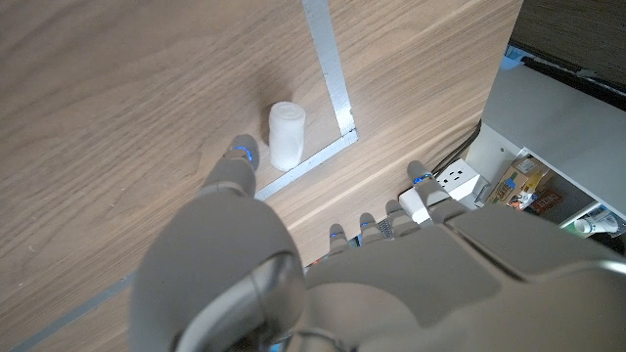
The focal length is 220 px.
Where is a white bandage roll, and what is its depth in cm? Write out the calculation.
Position in the image: (288, 115)
Endpoints: (269, 136), (303, 136)
Size in pixels = 303 - 269 = 34 px
Actual size: about 3.1 cm
Distance = focal length * actual size / size in pixels = 220 * 3.1 / 34 = 20.1 cm
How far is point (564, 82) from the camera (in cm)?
123.6
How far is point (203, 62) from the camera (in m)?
0.157
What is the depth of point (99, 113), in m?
0.154
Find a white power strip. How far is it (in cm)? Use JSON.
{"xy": [457, 179], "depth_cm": 40.5}
